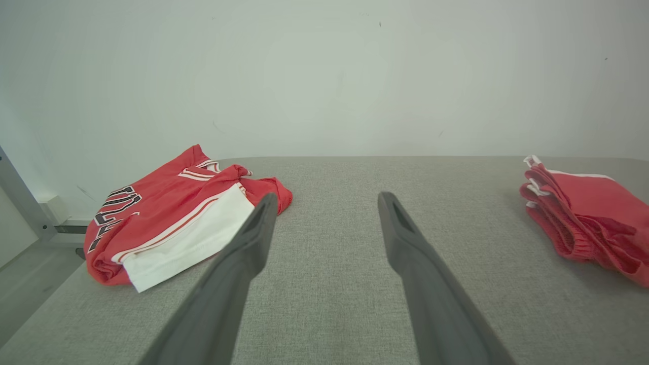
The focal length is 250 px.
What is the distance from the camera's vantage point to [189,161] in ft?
1.497

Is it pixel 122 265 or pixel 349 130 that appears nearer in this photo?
pixel 122 265

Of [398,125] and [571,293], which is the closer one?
[571,293]

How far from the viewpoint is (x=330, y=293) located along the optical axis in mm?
222

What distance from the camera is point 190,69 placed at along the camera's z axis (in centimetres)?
57.0

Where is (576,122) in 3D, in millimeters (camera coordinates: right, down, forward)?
(671, -189, 626)

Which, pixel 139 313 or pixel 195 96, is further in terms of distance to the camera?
pixel 195 96

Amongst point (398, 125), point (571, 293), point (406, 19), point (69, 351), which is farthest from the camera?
point (398, 125)

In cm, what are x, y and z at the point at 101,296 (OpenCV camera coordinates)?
(-22.0, 10.1, 22.6)

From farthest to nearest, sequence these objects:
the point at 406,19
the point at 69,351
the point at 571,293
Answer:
the point at 406,19
the point at 571,293
the point at 69,351

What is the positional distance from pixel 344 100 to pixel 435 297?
23.53 inches

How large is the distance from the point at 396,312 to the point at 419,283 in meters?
0.157

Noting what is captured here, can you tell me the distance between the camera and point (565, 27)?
52.4 cm

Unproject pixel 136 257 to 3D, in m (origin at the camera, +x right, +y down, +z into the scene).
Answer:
(-0.187, 0.064, 0.233)

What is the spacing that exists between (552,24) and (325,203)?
675 millimetres

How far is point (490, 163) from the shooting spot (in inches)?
17.77

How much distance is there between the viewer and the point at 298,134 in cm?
64.4

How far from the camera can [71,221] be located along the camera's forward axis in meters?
0.739

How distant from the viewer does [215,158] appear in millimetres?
675

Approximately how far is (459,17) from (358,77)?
9.78 inches

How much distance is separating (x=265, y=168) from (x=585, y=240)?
43.3 centimetres

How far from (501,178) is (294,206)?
0.334 metres

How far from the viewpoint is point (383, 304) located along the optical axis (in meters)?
0.212
